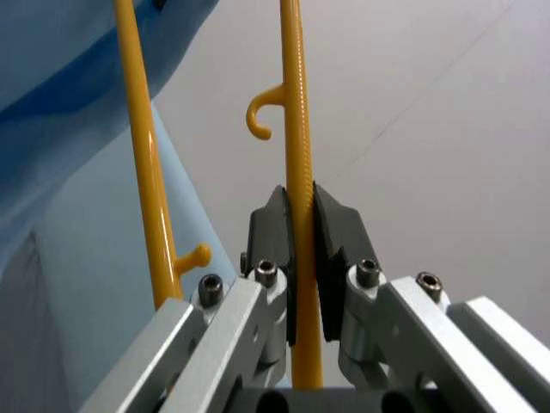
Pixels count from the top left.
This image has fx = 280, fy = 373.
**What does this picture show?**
A gripper with black fingertips and silver metal arms is around a yellow-orange rod, with a similar rod and blue material to the left.

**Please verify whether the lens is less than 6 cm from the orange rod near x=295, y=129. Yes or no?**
no

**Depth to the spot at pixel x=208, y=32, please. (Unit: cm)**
97.9 cm

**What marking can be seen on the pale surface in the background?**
A thin diagonal line

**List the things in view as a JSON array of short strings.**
["robot gripper", "yellow-orange rod with a hook", "yellow-orange rod with a short peg", "blue sheet-like material", "pale plain surface"]

